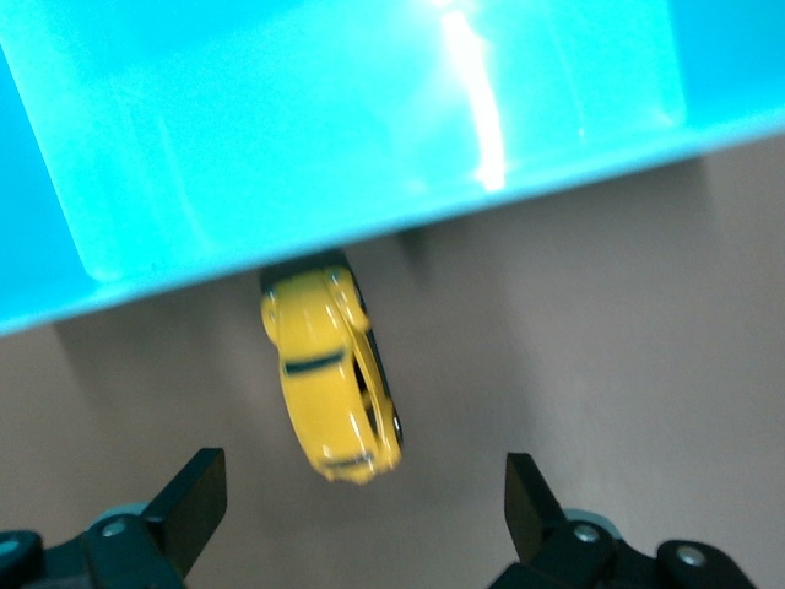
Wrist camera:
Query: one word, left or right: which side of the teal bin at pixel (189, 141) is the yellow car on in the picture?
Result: right
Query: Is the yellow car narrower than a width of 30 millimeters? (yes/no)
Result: no
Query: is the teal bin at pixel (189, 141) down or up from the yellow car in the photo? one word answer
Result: up
